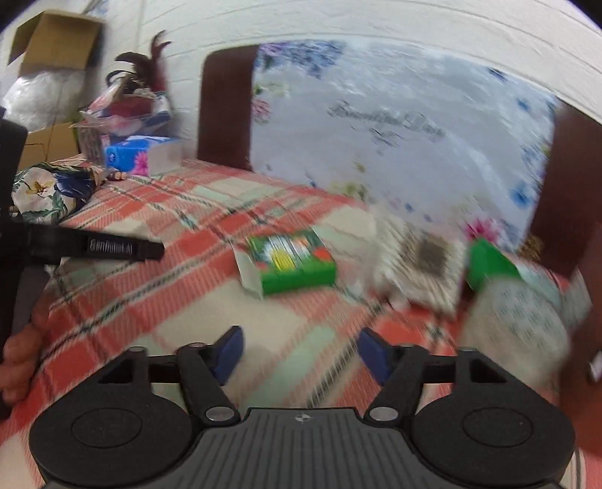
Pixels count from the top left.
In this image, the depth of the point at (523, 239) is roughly 318 mm.
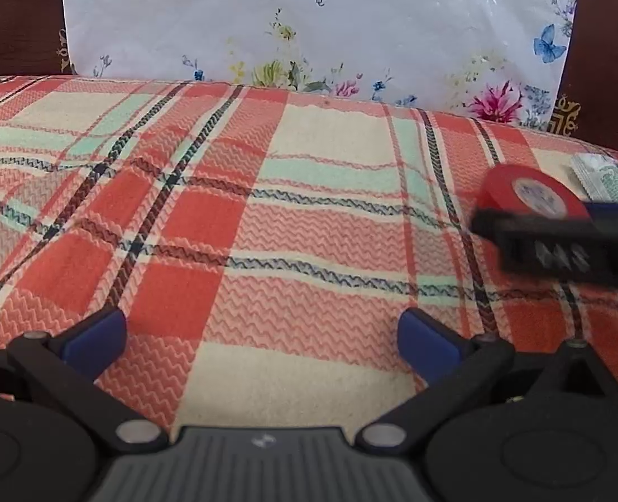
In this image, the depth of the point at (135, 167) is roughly 190 mm.
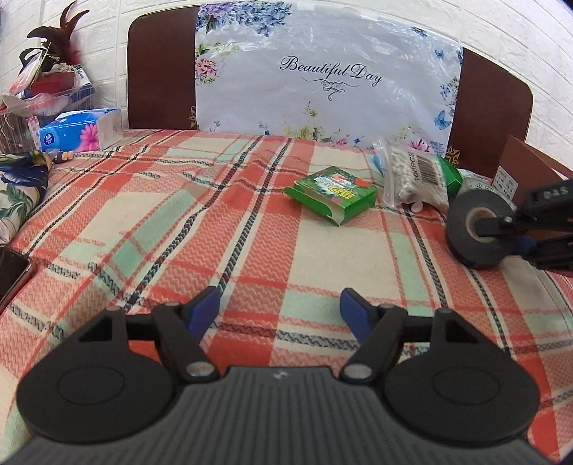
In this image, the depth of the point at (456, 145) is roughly 395 mm.
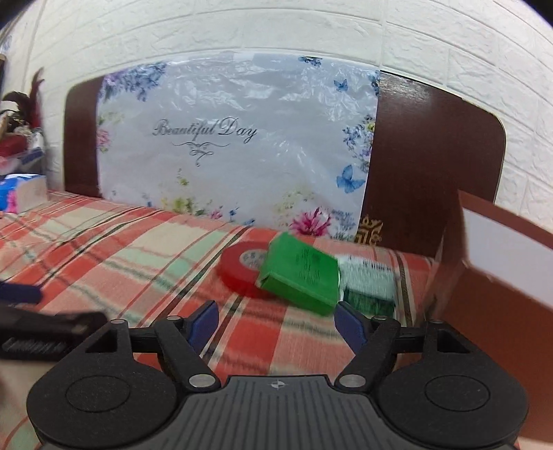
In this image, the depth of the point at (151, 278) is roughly 206 mm.
